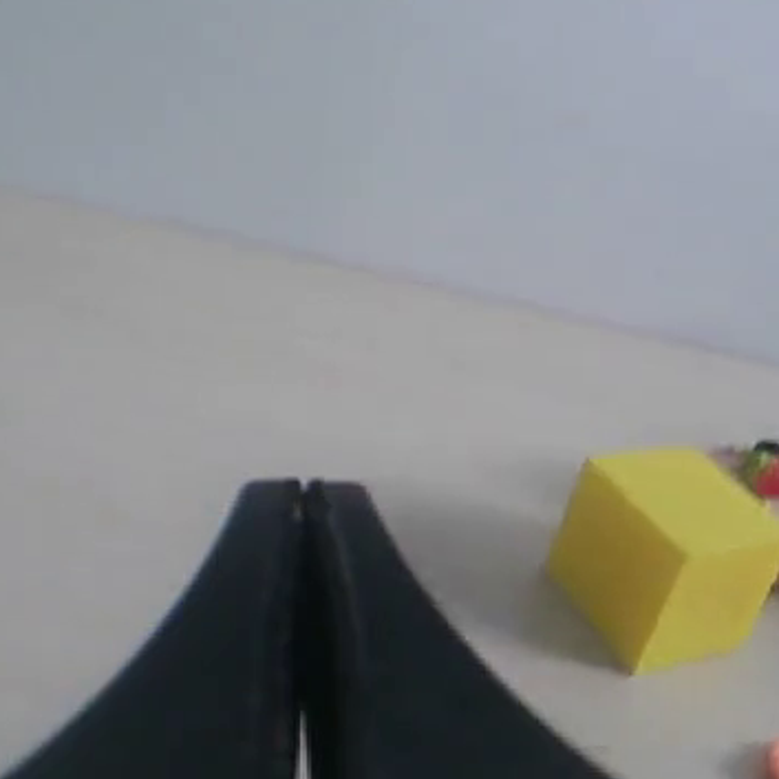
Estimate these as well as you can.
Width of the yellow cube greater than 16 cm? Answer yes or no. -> No.
